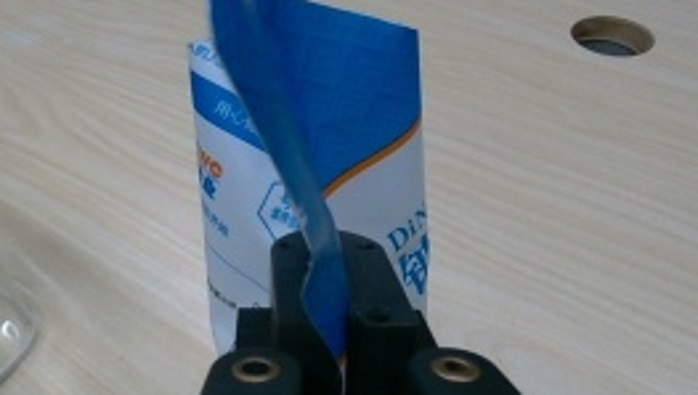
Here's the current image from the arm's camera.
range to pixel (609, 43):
41.2 centimeters
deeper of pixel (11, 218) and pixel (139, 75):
pixel (139, 75)
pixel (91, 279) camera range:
26.1 centimeters
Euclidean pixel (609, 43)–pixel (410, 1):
13.7 centimeters
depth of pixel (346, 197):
13.6 centimeters
